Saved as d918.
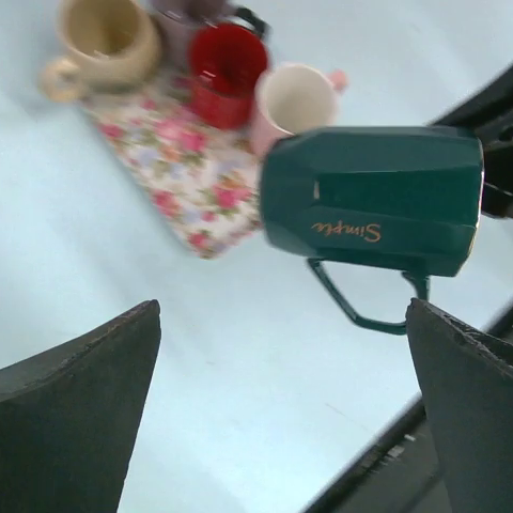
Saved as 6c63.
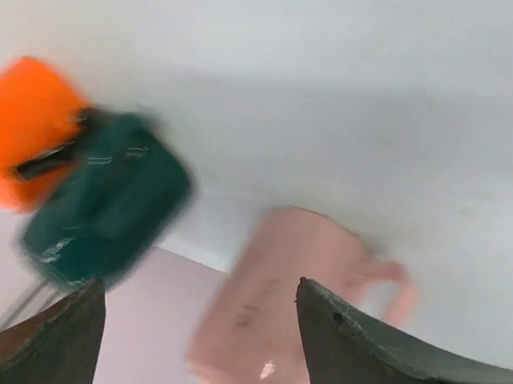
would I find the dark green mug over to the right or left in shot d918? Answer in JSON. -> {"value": "right"}
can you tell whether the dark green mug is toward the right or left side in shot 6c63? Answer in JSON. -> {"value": "left"}
